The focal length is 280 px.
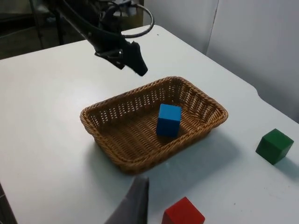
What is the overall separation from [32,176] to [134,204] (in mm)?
520

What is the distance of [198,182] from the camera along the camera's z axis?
1.894 feet

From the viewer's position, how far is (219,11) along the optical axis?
0.929 m

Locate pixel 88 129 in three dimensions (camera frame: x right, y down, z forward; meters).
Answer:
(-0.123, 0.018, 0.573)

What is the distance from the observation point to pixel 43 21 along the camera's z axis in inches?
107.19

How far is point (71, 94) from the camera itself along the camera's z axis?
750mm

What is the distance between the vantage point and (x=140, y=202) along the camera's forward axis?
90 mm

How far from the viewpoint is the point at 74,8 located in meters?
0.503

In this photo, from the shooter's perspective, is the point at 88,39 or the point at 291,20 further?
the point at 291,20

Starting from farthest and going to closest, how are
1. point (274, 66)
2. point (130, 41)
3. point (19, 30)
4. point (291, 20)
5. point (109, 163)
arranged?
point (19, 30) > point (130, 41) > point (274, 66) > point (291, 20) > point (109, 163)

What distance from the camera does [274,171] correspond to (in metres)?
0.620

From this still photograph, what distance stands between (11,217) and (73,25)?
358 millimetres

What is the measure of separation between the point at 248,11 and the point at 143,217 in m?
0.886

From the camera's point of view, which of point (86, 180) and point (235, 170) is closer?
point (86, 180)

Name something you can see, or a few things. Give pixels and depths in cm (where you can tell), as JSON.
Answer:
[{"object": "red cube", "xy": [183, 212], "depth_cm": 46.4}, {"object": "green cube", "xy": [274, 146], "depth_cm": 61.0}, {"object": "basket", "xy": [122, 154]}]

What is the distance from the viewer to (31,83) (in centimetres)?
77.1

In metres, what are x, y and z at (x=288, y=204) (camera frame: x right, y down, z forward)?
(0.272, 0.166, 0.560)

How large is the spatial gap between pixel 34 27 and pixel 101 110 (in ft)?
7.846
